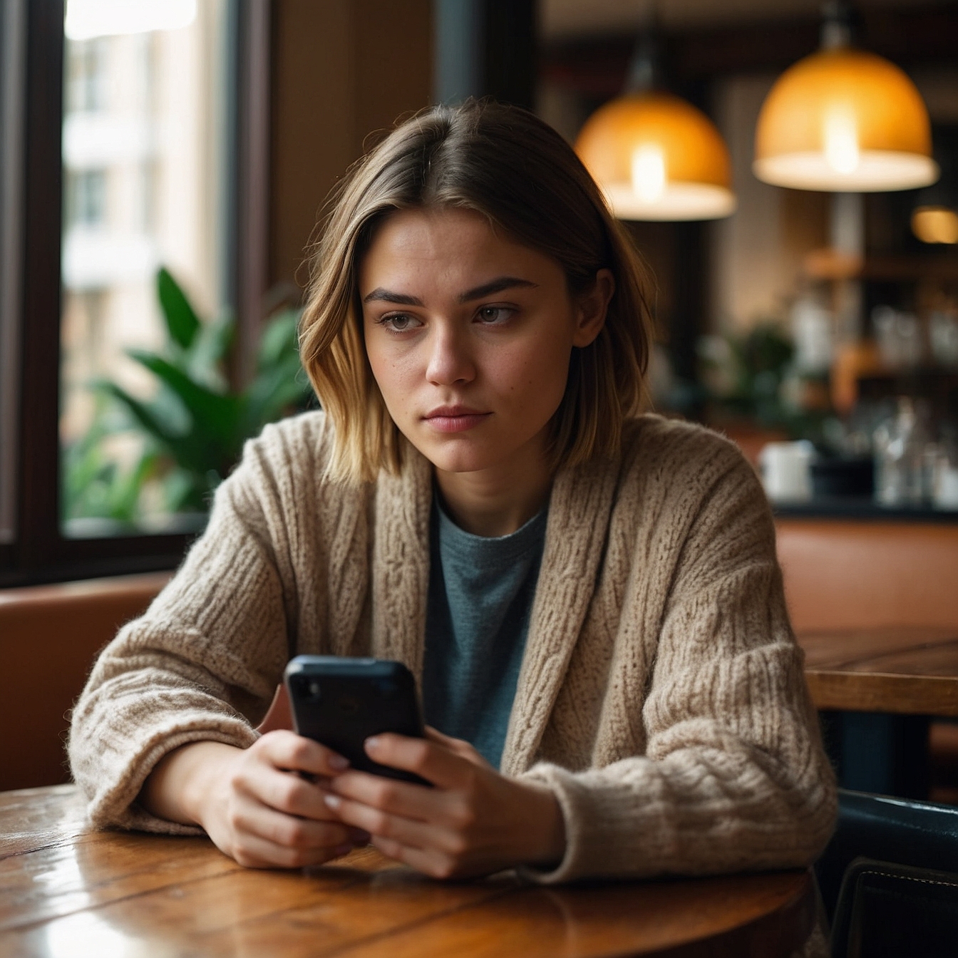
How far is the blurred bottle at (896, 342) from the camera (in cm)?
689.1
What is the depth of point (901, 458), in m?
3.652
